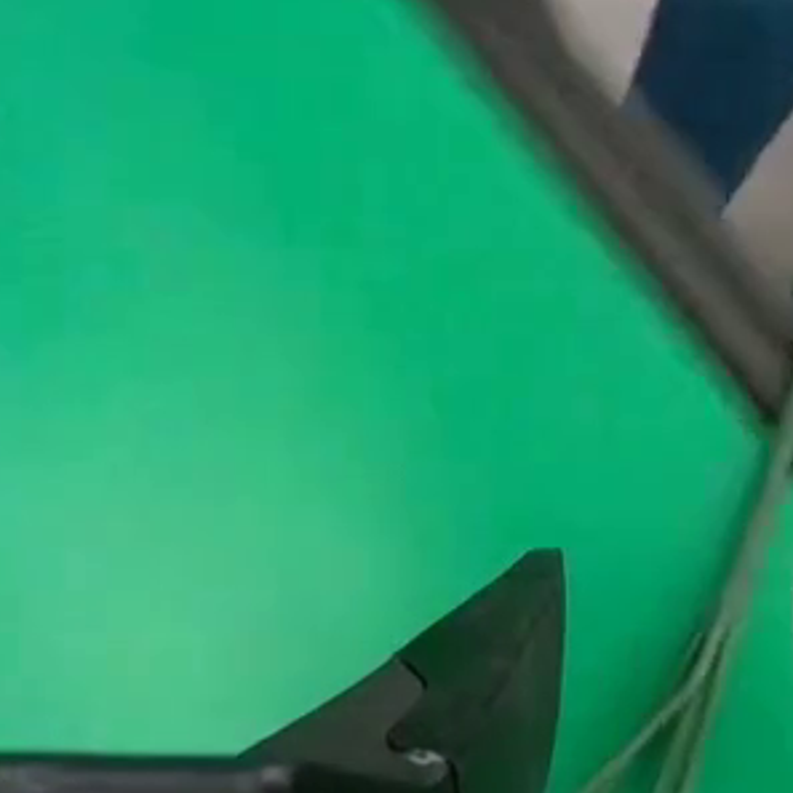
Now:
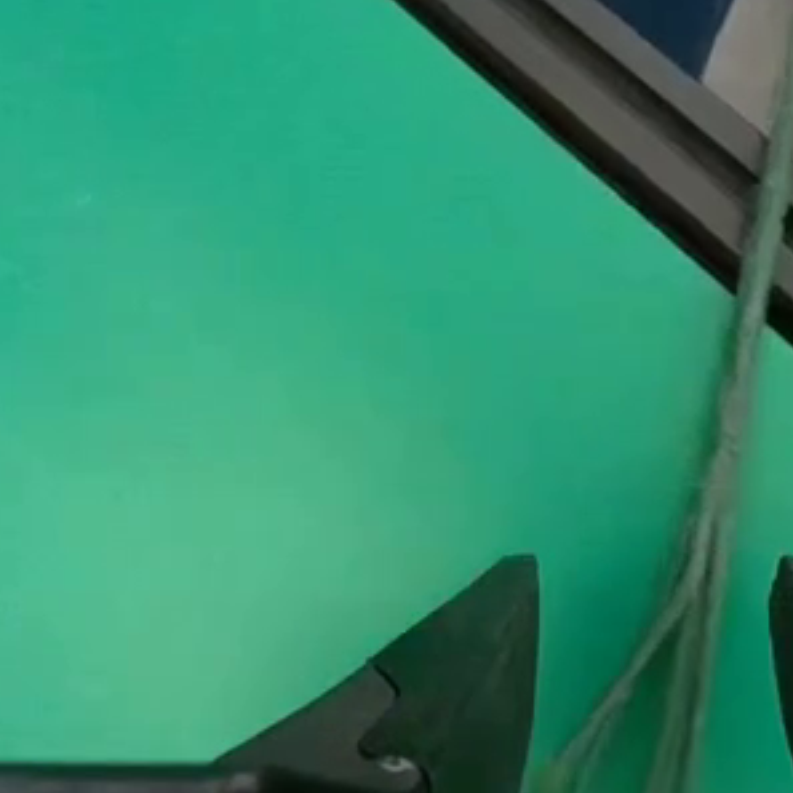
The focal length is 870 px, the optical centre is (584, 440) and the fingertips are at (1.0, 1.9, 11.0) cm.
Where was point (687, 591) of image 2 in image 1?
[690, 688]
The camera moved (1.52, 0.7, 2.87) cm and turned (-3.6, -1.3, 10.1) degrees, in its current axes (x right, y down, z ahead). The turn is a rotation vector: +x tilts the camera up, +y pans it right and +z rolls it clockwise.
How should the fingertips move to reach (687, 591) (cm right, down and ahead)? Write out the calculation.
Match in image 1: (690, 688)
Lens distortion: small
Without the rotation = (690, 688) rotated by (3.6, 1.3, -10.1) degrees = (745, 607)
Parallax in x = 745 - 687 = 58 px
Pixels from centre = 745 - 584 = 161 px
Depth = (focal length · move right - pixels from centre · move ahead) / parallax = (870 · 1.52 - 161 · 2.87) / 58 = (1322.4 - 462.07) / 58 = 860.33 / 58 = 14.8 cm
Right of the camera = (x - centre x) · depth / focal length = (687 - 584) · 14.8 / 870 = 1.8 cm
Down from the camera = (y - centre y) · depth / focal length = (591 - 440) · 14.8 / 870 = 2.6 cm
From the fingertips = (right, down, depth) - fingertips = (1.8, 2.6, 14.8) - (1.0, 1.9, 11.0) = (0.8, 0.7, 3.8) cm
Between the fingers? no
